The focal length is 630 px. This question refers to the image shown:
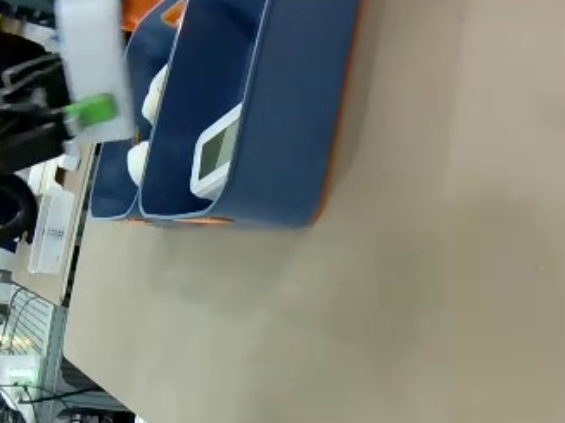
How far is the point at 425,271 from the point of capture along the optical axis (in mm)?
409

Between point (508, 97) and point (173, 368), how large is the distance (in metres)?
0.485

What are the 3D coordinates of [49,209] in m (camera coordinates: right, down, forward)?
(-0.887, -0.022, 2.281)

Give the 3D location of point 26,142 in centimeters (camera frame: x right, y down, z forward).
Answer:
(-21.0, -6.1, 48.9)

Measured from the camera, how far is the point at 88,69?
1.613 feet

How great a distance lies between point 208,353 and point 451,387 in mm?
328

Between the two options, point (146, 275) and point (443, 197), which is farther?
point (146, 275)

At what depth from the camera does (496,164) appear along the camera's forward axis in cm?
37.8

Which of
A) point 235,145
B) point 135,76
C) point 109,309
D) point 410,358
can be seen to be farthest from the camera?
point 109,309

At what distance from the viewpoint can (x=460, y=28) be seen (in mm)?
434

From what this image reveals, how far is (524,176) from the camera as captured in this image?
1.172ft

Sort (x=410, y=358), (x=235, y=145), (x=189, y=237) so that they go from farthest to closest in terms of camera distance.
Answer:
(x=189, y=237), (x=235, y=145), (x=410, y=358)

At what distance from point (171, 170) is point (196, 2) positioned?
18.7 cm

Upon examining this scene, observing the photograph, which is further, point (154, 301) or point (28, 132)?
point (154, 301)

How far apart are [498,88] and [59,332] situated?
1877mm

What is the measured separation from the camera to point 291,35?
1.616ft

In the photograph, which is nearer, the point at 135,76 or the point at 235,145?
the point at 235,145

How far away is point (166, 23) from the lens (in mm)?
802

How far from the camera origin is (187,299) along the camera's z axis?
708 mm

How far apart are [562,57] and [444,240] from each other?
0.141 meters

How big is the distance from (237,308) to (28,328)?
1862 mm

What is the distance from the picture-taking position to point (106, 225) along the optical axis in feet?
3.436

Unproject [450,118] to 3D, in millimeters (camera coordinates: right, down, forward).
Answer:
(116, -67, 423)
